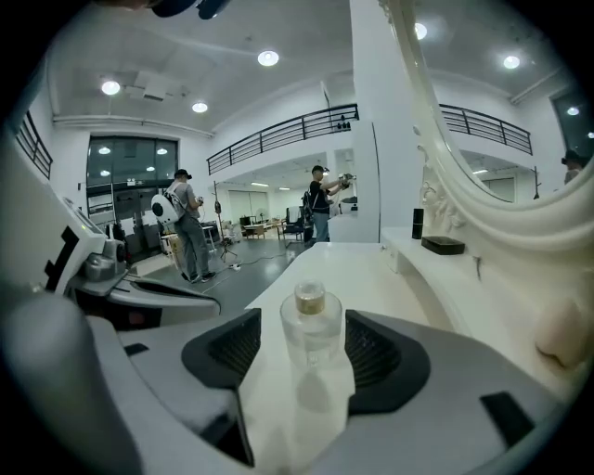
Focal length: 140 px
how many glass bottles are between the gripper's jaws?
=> just one
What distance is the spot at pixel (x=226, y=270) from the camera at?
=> 233 cm
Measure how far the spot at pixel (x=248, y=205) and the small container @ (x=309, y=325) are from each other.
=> 596 cm
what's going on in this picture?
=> a gripper is reaching around a small clear bottle on a white table, with a couple of people standing in a big white room behind it.
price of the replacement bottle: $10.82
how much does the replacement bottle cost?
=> the replacement bottle costs $10.82.
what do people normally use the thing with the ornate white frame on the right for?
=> it's a mirror, so it's normally used for looking at your reflection.
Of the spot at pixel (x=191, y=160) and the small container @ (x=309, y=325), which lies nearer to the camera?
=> the small container @ (x=309, y=325)
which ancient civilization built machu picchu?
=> machu picchu was built by the inca.
